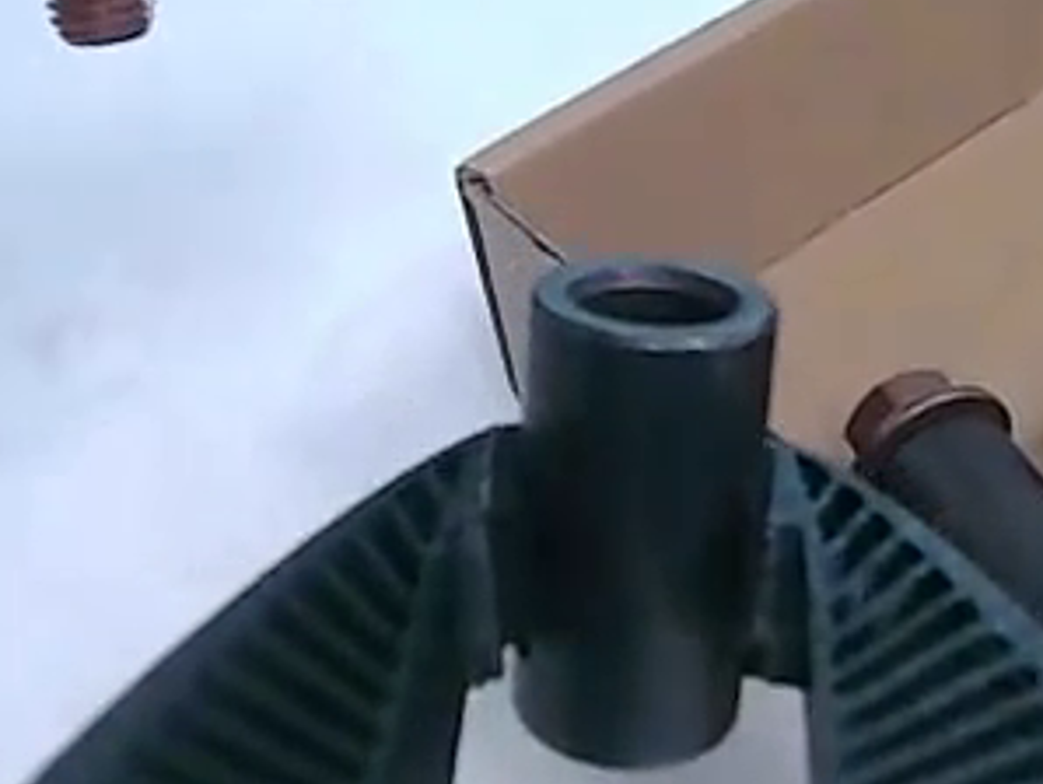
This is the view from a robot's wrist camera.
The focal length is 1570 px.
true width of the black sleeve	2 centimetres
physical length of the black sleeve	4 centimetres
